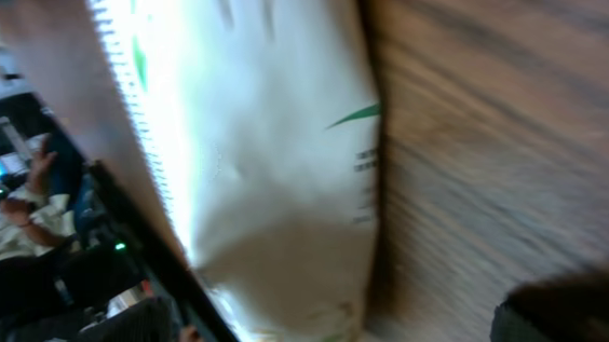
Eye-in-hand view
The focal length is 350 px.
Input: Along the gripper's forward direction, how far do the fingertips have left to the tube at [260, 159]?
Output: About 0.013 m.
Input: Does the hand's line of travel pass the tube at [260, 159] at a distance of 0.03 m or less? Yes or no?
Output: No
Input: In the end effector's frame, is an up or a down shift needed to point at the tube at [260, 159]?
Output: Up.
